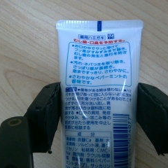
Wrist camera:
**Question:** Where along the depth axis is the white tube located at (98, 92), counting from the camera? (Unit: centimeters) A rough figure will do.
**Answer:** About 9 cm

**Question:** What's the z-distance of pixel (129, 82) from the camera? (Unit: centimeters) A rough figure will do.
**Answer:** About 9 cm

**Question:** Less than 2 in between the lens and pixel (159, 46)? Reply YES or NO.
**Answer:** NO

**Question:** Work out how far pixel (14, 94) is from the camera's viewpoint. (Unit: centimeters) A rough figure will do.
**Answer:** About 11 cm

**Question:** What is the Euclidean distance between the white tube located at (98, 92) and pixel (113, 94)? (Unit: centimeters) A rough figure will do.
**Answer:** About 1 cm

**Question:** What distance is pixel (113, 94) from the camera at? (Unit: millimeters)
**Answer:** About 90 mm

